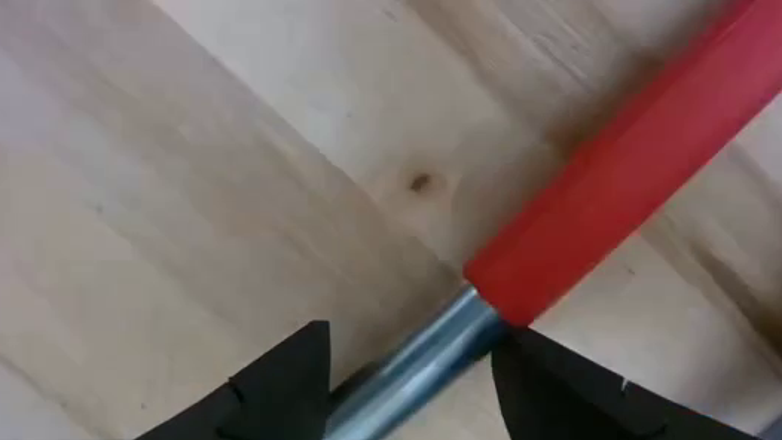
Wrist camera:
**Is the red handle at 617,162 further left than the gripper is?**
No

